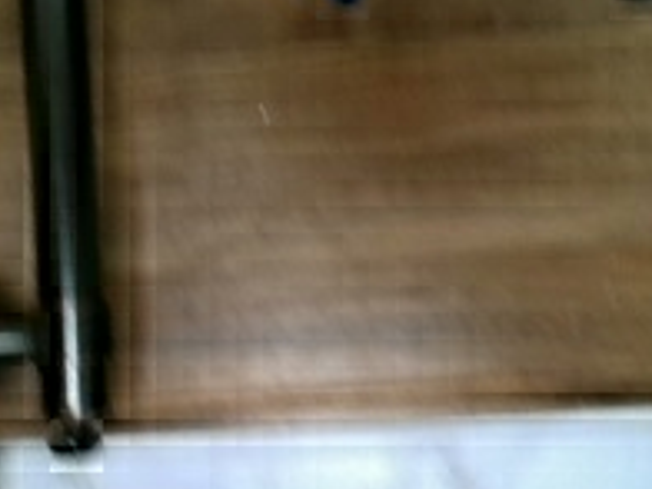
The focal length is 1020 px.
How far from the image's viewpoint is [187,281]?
0.388 m

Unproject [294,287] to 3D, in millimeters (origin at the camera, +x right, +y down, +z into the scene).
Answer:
(-12, 16, 387)

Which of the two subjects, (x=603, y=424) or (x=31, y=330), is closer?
(x=31, y=330)

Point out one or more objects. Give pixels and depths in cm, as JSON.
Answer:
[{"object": "brown tray", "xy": [470, 194], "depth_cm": 38.8}]

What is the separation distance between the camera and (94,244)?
325 millimetres

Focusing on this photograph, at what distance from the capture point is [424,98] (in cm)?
39.1

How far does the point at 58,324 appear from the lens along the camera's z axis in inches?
12.45

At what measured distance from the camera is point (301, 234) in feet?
1.273

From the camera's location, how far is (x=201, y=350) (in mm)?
386

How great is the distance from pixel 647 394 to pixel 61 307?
0.703ft

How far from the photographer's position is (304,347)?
1.264 feet

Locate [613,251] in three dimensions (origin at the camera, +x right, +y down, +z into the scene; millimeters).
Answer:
(107, 2, 386)

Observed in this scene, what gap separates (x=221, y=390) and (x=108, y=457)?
5.5 cm

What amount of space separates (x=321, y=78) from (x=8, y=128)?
12.2 cm

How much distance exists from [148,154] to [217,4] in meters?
0.064

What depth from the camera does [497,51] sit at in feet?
1.287

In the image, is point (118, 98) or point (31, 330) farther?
point (118, 98)
